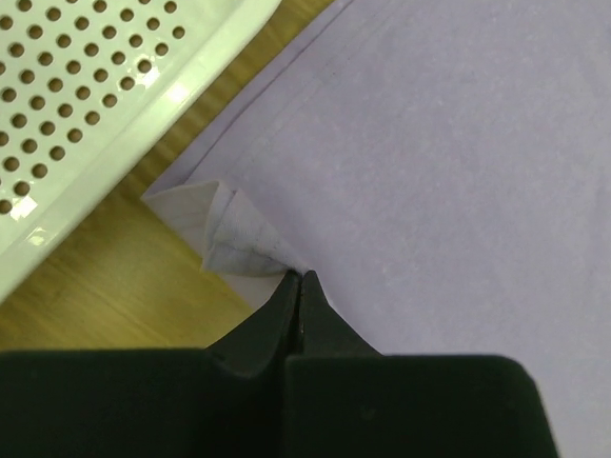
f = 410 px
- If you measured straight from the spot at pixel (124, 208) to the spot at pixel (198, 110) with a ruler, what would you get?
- 0.064 m
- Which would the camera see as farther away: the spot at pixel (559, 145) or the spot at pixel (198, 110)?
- The spot at pixel (559, 145)
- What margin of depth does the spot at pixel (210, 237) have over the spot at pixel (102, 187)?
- 0.061 m
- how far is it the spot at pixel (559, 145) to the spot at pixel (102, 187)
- 0.263 m
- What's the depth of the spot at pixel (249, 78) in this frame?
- 0.218 m
